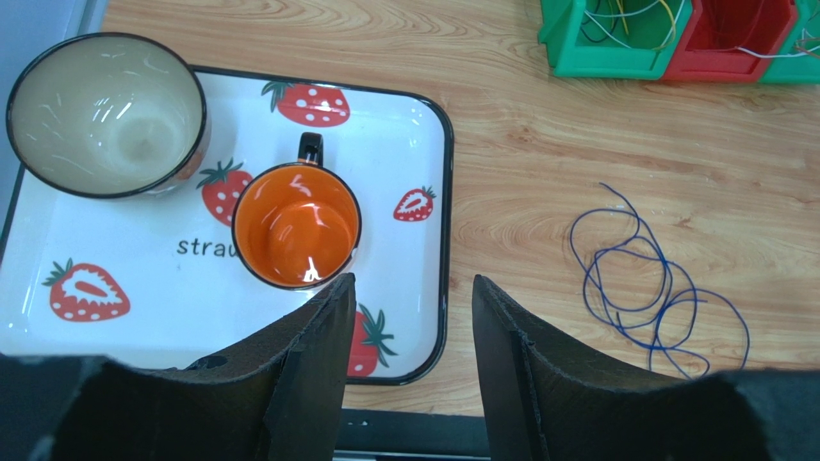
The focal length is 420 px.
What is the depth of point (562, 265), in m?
0.406
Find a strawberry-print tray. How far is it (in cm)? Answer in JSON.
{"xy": [129, 285], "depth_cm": 34.0}
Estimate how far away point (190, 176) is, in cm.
36.4
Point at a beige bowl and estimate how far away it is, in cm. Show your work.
Pixel: (106, 125)
Opposite edges: (95, 33), (117, 196)
Size in the image = √((117 - 95)² + (196 - 33)²) = 164 px
True size ≈ 12.1 cm
Depth = focal length · true size / size in the image = 420 · 12.1 / 164 = 31.0 cm
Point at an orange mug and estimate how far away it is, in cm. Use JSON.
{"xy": [297, 213], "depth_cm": 36.2}
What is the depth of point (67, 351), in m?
0.323
